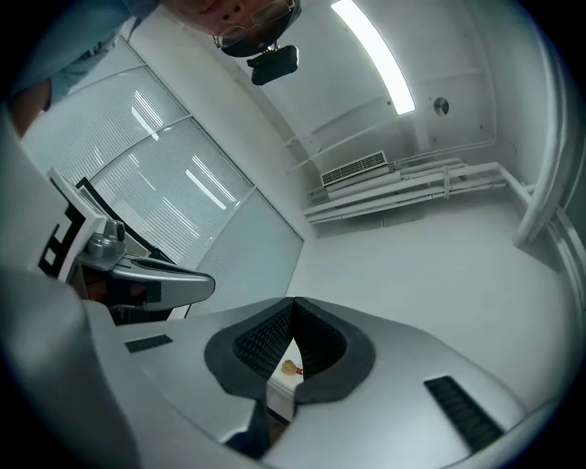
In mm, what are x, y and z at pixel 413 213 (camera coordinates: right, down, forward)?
(1640, -192, 1572)

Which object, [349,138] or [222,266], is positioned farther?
[349,138]

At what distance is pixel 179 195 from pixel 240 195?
0.611m

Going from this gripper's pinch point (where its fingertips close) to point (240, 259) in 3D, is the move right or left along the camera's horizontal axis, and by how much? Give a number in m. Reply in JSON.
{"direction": "left", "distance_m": 0.545}

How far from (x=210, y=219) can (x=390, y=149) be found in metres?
2.463

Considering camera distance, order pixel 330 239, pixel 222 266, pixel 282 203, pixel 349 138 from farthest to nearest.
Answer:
pixel 330 239 → pixel 282 203 → pixel 349 138 → pixel 222 266

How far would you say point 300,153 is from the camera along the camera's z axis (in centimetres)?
227.3

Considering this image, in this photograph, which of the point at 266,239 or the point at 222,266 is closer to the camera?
the point at 222,266

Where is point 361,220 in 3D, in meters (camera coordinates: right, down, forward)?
(1.070, -0.121, 2.124)

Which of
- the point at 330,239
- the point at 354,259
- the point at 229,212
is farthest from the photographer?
the point at 330,239

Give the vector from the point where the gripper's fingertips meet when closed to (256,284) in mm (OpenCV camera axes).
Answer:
(-409, 555, 1275)

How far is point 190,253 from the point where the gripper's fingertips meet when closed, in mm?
1205

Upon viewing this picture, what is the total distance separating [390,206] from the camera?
5.218 feet

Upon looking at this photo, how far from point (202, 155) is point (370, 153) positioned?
220.2 cm

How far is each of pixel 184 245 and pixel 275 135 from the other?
82.15 inches

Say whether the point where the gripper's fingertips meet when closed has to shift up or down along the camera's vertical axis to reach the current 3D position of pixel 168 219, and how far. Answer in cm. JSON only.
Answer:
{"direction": "up", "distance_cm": 11.8}

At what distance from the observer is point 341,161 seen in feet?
6.783

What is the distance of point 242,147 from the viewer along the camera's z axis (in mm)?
1512

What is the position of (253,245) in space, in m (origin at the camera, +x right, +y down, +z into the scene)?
(-0.461, 0.188, 1.446)

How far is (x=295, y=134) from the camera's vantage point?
6.188ft

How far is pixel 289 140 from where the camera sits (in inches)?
81.94

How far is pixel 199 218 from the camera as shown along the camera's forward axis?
1.050m

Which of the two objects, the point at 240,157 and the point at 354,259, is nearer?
the point at 240,157

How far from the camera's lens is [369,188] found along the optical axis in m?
1.631

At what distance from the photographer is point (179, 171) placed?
37.00 inches

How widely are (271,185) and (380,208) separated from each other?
4.935 ft

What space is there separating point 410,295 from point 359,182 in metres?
1.457
